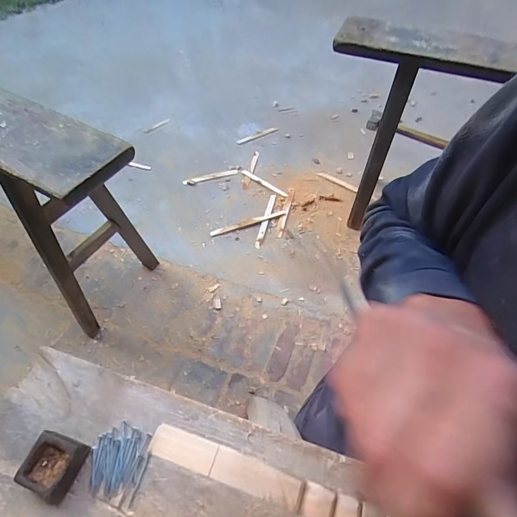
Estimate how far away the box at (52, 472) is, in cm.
33.3
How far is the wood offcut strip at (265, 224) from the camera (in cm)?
114.2
